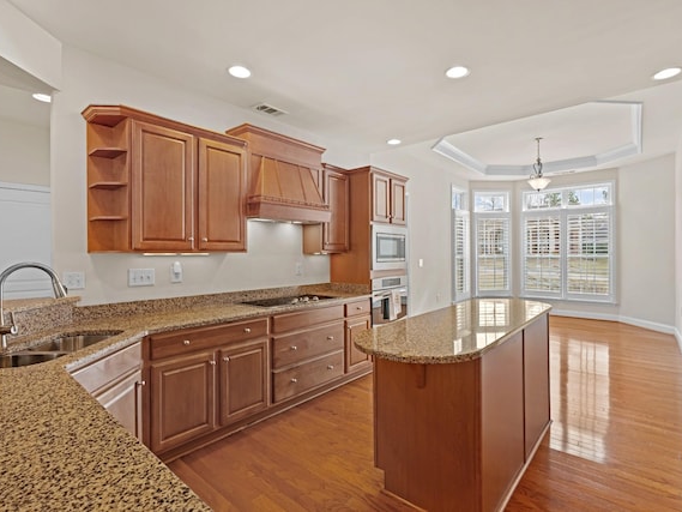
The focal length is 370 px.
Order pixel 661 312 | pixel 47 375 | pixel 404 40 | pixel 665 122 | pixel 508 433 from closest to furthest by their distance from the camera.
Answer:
pixel 47 375
pixel 508 433
pixel 404 40
pixel 665 122
pixel 661 312

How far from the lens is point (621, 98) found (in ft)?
13.0

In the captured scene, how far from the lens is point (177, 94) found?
3.17 m

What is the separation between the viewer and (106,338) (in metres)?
2.23

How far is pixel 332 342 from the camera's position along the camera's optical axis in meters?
3.69

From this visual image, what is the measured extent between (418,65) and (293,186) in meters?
1.51

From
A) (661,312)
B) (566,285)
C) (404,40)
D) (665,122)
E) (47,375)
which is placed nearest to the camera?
(47,375)

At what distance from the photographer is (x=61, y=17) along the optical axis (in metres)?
2.27

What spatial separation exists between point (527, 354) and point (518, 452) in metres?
0.59

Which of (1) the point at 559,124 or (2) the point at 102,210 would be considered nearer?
(2) the point at 102,210

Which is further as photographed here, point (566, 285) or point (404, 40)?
point (566, 285)

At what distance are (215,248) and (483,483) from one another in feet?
7.86

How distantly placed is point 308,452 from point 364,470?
437 millimetres

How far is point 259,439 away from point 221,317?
0.95 metres

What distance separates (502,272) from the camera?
26.1 feet

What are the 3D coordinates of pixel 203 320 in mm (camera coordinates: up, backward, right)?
(-446, -2592, -948)

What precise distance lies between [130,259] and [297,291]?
172 cm

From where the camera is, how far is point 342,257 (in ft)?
14.5

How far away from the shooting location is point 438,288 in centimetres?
654

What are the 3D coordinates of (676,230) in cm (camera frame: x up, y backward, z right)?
(38, -550, 502)

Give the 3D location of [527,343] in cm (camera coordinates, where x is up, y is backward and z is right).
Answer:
(-57, -241, 122)

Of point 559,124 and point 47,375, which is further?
point 559,124

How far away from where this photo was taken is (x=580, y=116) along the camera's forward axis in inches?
183
